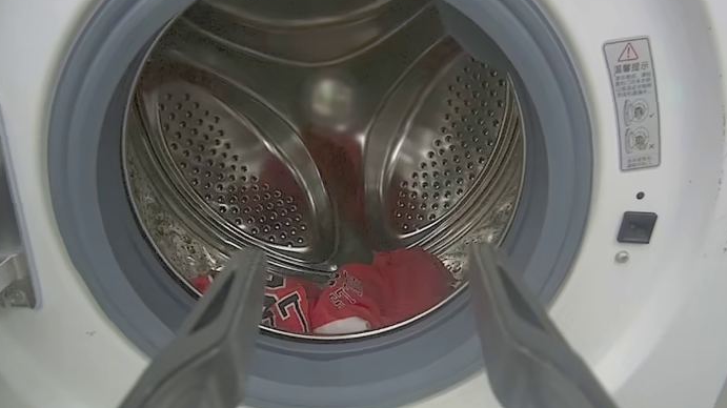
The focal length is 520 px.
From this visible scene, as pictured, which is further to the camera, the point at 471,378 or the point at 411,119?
the point at 411,119

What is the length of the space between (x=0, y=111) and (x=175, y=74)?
1.290 ft

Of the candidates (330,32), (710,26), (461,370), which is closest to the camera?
(710,26)

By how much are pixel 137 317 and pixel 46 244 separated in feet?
0.248

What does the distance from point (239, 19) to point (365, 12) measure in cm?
15.4

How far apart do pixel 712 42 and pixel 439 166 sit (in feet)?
1.557

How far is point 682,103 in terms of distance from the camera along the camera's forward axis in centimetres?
31.4

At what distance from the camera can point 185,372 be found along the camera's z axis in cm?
8.0

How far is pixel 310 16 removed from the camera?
2.114ft

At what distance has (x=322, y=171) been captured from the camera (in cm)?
74.3

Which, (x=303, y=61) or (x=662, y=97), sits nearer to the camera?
(x=662, y=97)

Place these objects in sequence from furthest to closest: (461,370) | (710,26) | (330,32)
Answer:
1. (330,32)
2. (461,370)
3. (710,26)

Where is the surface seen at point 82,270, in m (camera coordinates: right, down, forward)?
(-0.189, 0.045, 0.349)

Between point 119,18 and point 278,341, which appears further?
point 278,341

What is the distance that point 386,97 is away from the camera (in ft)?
2.313

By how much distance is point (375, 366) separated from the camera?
41.8 centimetres

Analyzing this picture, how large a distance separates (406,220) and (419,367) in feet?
1.315

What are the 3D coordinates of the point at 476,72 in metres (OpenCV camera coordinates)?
(0.152, -0.180, 0.717)

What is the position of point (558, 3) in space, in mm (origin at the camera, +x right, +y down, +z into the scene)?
(109, -113, 294)

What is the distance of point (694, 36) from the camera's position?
0.954 ft

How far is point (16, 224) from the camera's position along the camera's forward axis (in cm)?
33.3

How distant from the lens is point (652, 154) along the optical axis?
0.329 metres

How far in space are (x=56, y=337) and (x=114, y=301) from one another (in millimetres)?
56
